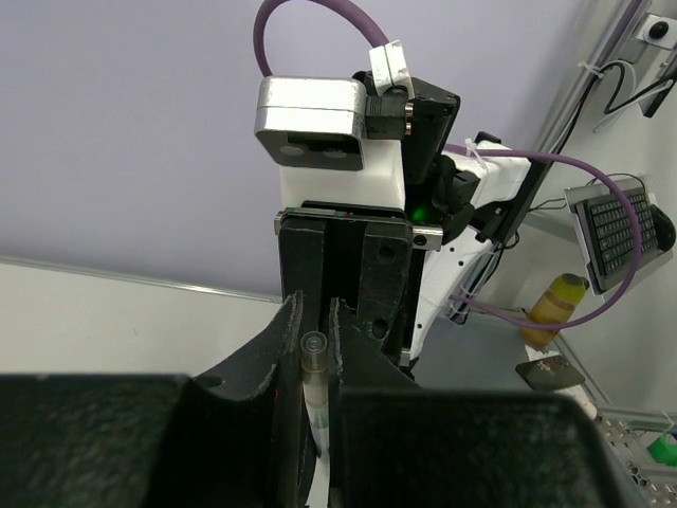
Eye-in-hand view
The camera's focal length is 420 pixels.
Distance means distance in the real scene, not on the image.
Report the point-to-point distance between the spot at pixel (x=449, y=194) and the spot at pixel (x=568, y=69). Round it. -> 23 in
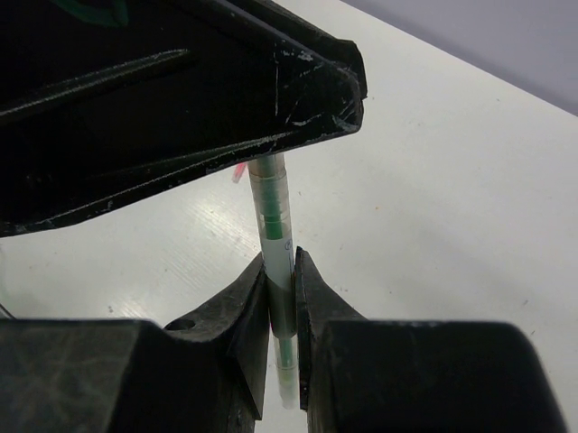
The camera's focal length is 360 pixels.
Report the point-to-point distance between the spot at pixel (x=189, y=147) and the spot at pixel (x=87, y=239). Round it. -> 19 in
